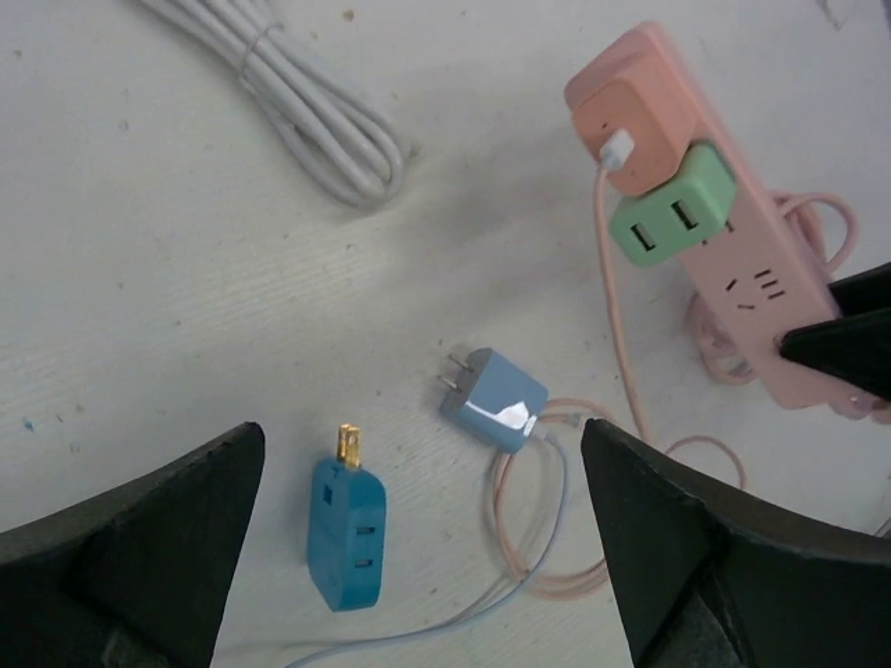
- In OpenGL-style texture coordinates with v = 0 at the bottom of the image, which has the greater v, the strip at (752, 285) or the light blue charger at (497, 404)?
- the strip
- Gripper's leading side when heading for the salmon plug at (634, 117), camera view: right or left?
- right
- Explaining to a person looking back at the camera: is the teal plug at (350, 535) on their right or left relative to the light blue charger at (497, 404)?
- right
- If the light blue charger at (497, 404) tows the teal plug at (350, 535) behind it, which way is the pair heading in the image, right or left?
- right
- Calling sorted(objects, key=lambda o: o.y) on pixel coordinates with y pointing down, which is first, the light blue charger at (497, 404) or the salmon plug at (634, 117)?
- the salmon plug
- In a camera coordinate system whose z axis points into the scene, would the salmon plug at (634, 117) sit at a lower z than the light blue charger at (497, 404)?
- yes
